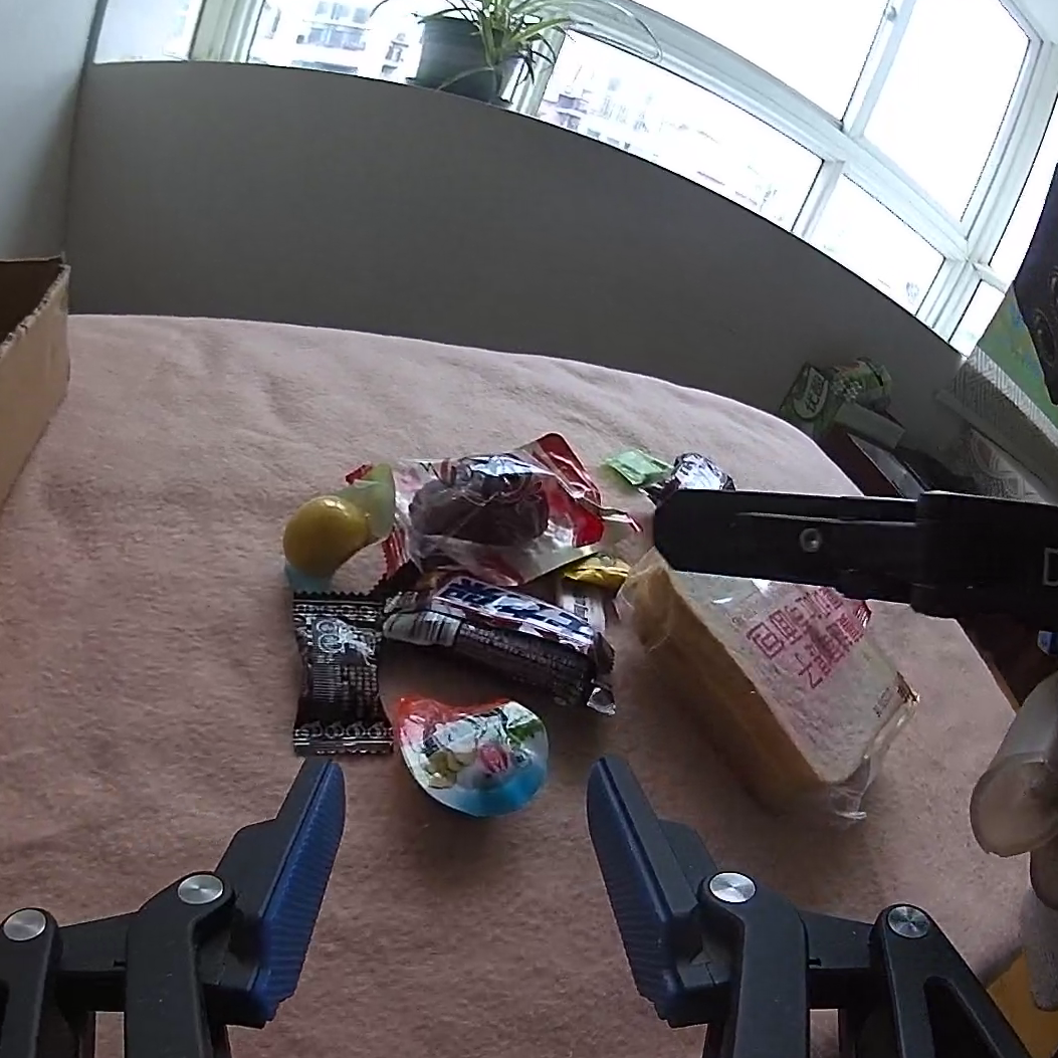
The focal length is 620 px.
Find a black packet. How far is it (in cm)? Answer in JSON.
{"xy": [341, 715], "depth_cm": 16.7}
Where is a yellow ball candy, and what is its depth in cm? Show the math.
Pixel: (325, 530)
Edges: (288, 562), (357, 506)
Apparent size = √((357 − 288)² + (562 − 506)²) = 89 px
Real size ≈ 2.9 cm
Distance = focal length × real size / apparent size = 620 × 2.9 / 89 = 20.2 cm
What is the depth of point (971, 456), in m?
0.95
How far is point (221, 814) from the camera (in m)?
0.14
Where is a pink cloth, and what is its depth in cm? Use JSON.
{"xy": [469, 1051], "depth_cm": 11.6}
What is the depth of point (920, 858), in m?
0.19
